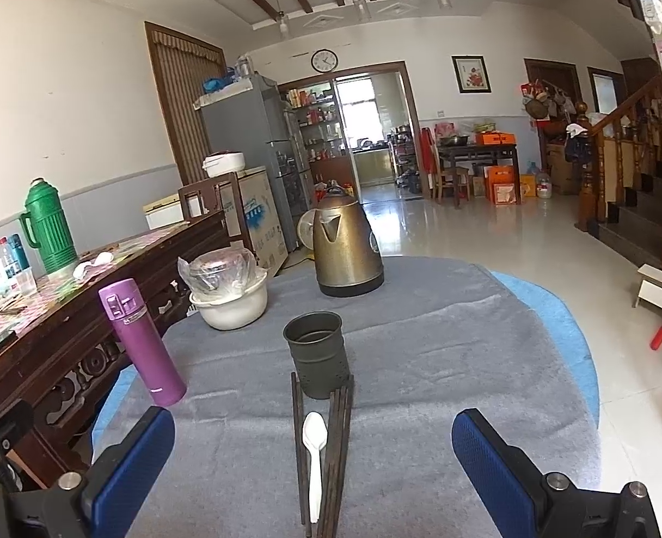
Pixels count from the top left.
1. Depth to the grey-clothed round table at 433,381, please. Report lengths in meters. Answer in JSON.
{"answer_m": 0.438}
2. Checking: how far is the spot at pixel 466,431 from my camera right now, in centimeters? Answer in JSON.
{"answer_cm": 9.5}
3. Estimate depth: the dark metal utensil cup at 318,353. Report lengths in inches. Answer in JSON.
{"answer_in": 16.6}
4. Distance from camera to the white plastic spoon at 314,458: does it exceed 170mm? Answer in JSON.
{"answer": true}
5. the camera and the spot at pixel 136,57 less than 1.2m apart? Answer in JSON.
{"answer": false}
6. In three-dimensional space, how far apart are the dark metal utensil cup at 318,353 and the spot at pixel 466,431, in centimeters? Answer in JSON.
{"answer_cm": 33.8}
